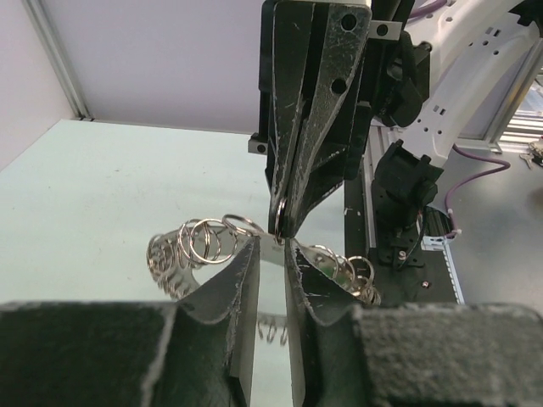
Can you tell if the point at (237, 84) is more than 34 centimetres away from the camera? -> yes
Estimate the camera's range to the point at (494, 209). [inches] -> 23.8 inches
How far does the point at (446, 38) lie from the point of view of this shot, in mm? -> 308 millimetres
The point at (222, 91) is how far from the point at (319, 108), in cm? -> 67.5 centimetres
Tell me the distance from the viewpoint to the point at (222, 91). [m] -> 0.790 metres
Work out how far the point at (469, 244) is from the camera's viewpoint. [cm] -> 54.5 centimetres
